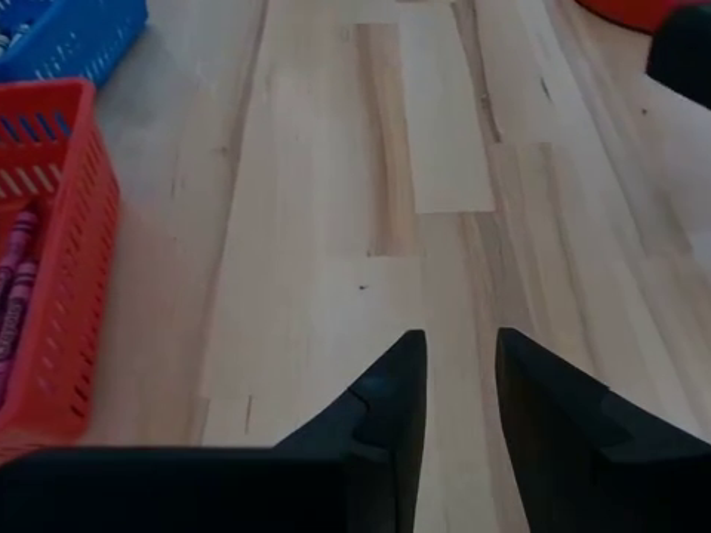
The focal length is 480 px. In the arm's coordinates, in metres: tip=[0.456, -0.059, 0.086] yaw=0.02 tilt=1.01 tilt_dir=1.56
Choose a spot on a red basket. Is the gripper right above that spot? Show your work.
Red basket: pixel (19, 147)
Spot straight below the gripper: (432, 459)
Gap right in the picture: about -0.188 m
Gap up in the picture: about 0.120 m
Picture right, in the arm's axes = (cos(yaw), sin(yaw)) = (cos(0.02), sin(0.02)) = (1.000, 0.020)
Picture up, in the arm's axes = (-sin(yaw), cos(yaw)) = (-0.020, 1.000)
Move = gap right * picture right + gap up * picture up = -0.188 * (1.000, 0.020) + 0.120 * (-0.020, 1.000) = (-0.190, 0.116) m
New position = tip + move = (0.456, -0.059) + (-0.190, 0.116) = (0.266, 0.057) m
Distance to move = sqrt((-0.190)^2 + 0.116^2) = 0.223 m
Lined up (within 0.02 m)? 0.223 >= 0.02, so no
